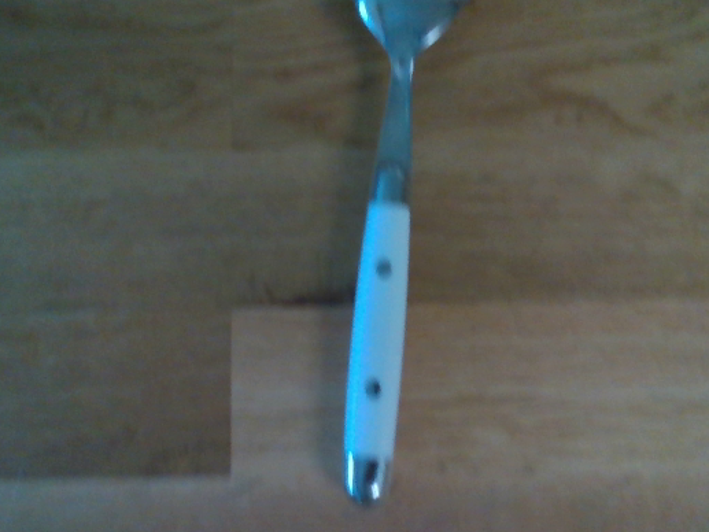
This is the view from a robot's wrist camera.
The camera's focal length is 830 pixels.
Give an estimate of the distance between the spot at (653, 67) and the spoon at (377, 347). [cm] Format: JSON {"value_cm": 12.4}
Estimate depth: the spot at (325, 136). [cm] Format: JSON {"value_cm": 26.2}
how far apart the spot at (469, 306) and the spot at (543, 61)
[cm] Format: JSON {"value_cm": 8.1}
Depth of the spoon at (377, 347) from the viewer in cm? Format: JSON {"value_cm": 23.6}
Distance between the spot at (325, 136) and the spot at (679, 213) please
[cm] Format: JSON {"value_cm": 11.1}
So how far is the spot at (520, 156) from the spot at (667, 497) in cm? Format: JSON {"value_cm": 10.9}
